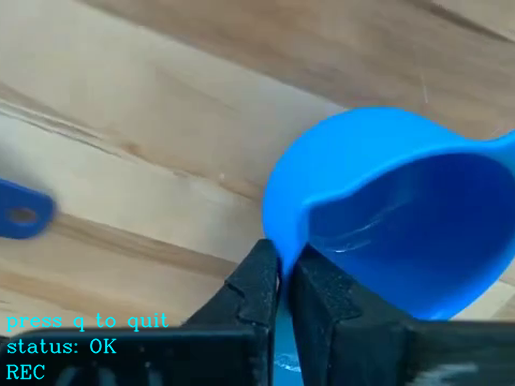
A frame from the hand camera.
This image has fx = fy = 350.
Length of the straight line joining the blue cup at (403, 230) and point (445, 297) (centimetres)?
3 cm.
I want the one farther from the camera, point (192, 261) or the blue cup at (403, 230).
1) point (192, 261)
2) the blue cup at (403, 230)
1
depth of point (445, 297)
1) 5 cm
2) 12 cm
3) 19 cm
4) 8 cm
2
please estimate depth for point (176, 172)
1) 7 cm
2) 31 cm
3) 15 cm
3
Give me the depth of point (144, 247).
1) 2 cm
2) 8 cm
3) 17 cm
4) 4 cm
3
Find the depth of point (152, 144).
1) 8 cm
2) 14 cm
2
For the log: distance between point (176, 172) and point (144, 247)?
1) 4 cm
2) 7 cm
1
